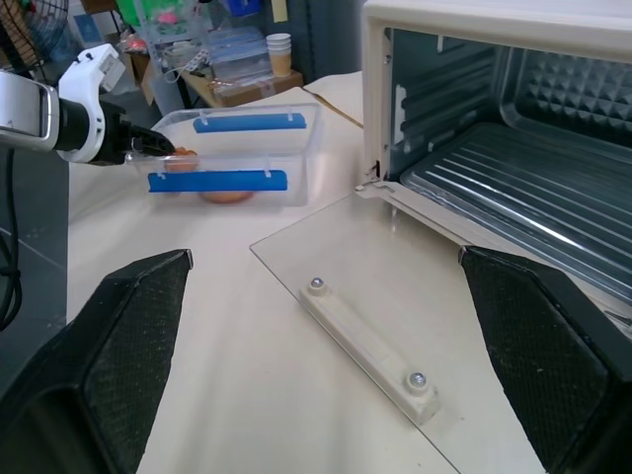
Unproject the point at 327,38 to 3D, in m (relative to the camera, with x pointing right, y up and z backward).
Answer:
(0.035, 0.406, -0.794)

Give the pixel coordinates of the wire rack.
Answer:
[532, 178]

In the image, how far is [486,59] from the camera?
15.18 inches

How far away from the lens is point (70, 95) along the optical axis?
0.36 m

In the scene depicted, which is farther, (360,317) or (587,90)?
(587,90)

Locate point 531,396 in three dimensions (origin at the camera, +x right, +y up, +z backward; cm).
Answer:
(4.1, -3.0, -7.2)

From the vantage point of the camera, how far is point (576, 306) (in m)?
0.07

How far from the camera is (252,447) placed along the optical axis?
23.8cm

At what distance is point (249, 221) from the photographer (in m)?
0.42

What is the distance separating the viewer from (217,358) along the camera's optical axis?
0.29 meters

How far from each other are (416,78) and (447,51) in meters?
0.04

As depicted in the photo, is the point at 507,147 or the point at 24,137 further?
the point at 507,147

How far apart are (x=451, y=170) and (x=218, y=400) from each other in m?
0.28

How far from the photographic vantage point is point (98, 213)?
45.5 centimetres

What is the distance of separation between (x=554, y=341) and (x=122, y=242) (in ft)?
1.38

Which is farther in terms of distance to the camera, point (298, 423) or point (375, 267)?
point (375, 267)

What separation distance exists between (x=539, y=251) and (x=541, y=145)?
0.16m

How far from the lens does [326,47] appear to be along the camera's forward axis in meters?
0.81
